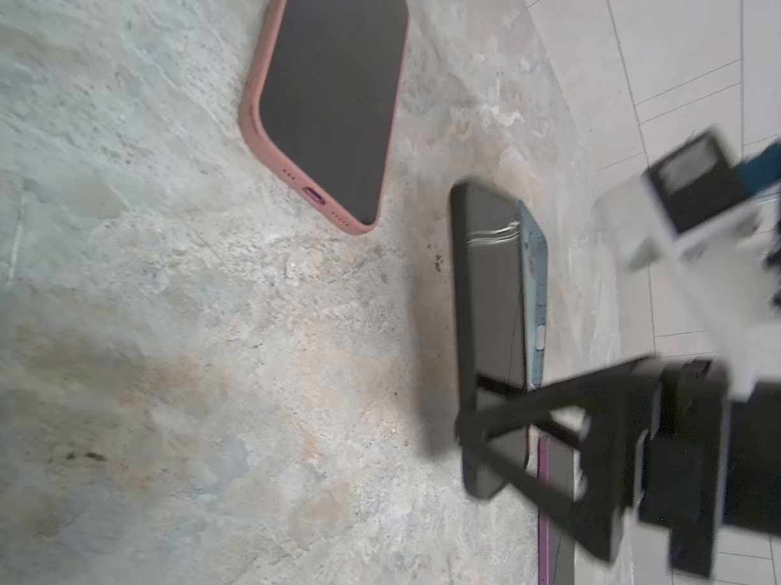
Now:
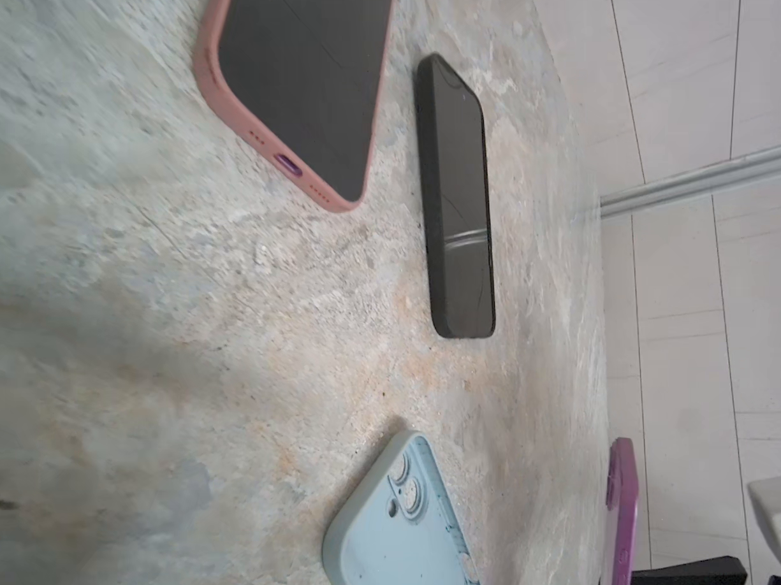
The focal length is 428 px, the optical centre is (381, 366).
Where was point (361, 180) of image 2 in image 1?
[375, 207]
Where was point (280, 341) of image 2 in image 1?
[306, 343]
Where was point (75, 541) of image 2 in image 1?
[145, 492]
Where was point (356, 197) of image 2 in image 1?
[371, 222]
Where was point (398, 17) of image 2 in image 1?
[410, 65]
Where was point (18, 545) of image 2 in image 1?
[106, 489]
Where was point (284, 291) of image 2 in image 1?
[309, 301]
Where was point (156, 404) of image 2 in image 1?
[207, 389]
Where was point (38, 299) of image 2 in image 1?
[124, 301]
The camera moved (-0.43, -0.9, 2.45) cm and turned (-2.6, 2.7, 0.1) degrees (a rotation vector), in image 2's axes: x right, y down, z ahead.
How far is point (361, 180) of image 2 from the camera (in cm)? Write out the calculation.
Same point in image 1: (375, 207)
Lens distortion: small, but non-square pixels can throw off triangulation
Depth: about 17.8 cm
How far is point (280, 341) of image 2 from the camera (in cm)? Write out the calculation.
Same point in image 1: (306, 343)
Lens distortion: small
Corrected for the turn = (306, 343) rotated by (2.6, -2.7, -0.1) degrees = (285, 323)
Parallax in y = 323 - 341 = -18 px
Pixels from centre = 323 - 366 = -43 px
Depth = (focal length * move down - pixels from centre * move ahead) / parallax = (428 * (-0.9) - (-43) * 2.45) / (-18) = (-385.2 - (-105.35)) / (-18) = -279.85 / (-18) = 15.5 cm
